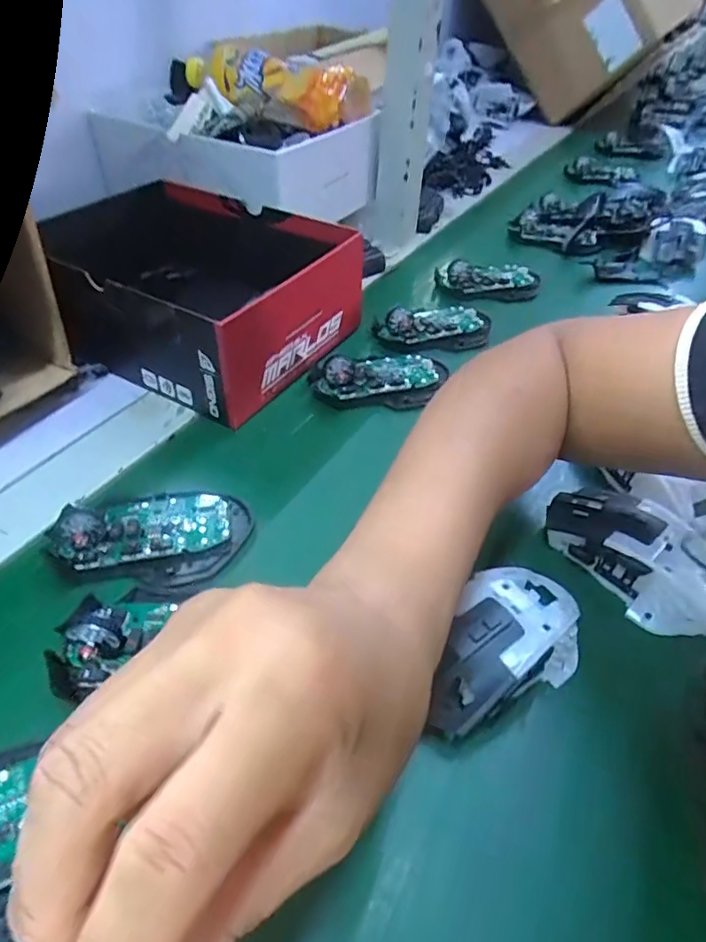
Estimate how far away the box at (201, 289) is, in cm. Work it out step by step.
Opposite edges: (56, 303), (362, 303)
True size ≈ 26.7 cm
Apparent size = 362 - 56 = 306 px
Focal length ≈ 580 px
Depth = focal length × true size / apparent size = 580 × 26.7 / 306 = 50.6 cm
